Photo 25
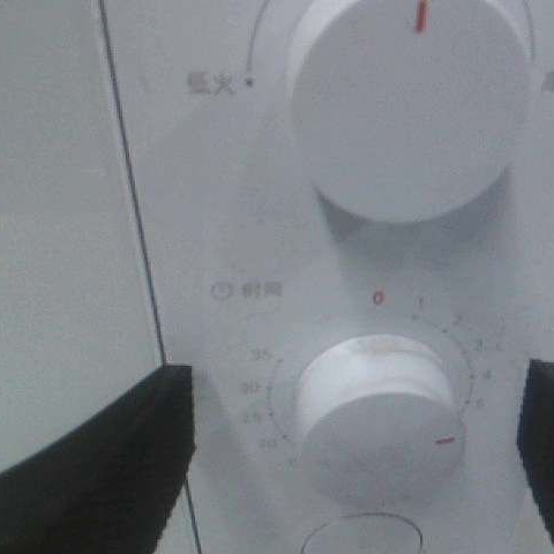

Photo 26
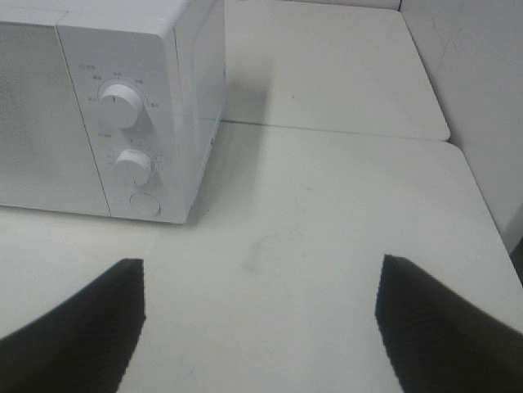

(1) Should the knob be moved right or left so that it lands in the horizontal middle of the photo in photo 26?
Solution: right
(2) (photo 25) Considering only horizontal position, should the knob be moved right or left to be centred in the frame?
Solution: left
